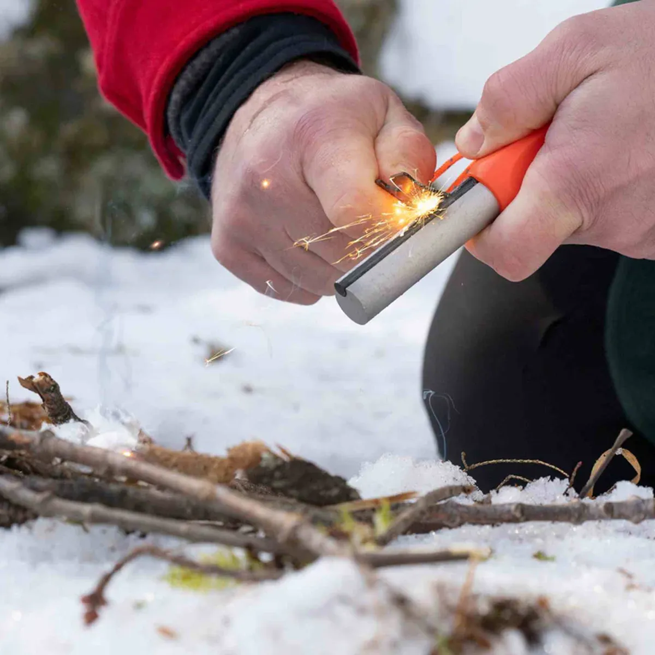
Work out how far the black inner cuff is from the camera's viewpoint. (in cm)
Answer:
~48.4 centimeters
